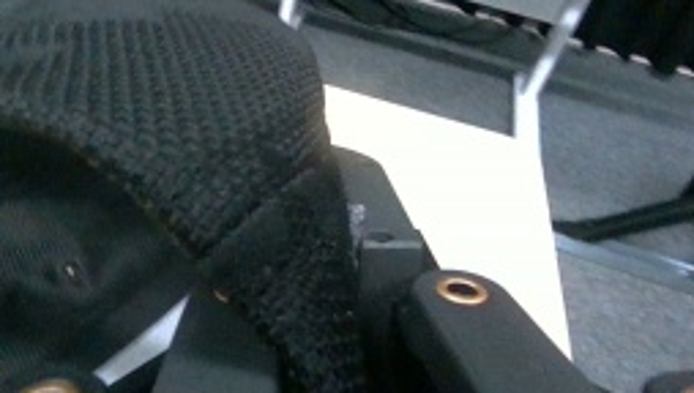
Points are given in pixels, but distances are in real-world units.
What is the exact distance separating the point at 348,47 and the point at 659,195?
947 mm

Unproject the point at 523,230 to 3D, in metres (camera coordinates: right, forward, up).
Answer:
(0.122, 0.446, -0.024)

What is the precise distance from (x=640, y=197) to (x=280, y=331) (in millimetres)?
1734

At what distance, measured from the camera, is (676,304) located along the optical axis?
136.2 centimetres

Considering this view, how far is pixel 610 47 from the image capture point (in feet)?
7.26

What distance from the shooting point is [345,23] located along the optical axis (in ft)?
6.58

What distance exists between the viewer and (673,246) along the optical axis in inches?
58.69

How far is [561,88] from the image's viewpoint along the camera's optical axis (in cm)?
198.0

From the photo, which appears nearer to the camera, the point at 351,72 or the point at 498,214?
the point at 498,214

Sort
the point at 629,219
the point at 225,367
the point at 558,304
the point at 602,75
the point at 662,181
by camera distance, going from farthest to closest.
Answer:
the point at 602,75
the point at 662,181
the point at 629,219
the point at 558,304
the point at 225,367

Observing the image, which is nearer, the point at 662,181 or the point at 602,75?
the point at 662,181

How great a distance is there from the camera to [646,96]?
6.850 ft

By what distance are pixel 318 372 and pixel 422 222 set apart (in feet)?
1.17

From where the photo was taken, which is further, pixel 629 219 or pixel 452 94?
pixel 452 94

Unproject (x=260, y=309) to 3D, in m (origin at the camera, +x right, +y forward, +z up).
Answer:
(-0.010, 0.068, -0.013)

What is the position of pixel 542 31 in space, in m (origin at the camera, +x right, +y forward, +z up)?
(0.666, 2.163, 0.577)

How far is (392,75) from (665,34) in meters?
0.99

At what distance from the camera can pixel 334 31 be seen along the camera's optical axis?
1.94 m

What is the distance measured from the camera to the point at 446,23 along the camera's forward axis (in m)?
2.13

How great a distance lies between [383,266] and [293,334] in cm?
1.8

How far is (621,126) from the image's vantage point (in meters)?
1.89

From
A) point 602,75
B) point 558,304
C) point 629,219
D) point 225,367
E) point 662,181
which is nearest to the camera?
point 225,367

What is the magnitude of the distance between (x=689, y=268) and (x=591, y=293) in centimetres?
28.7
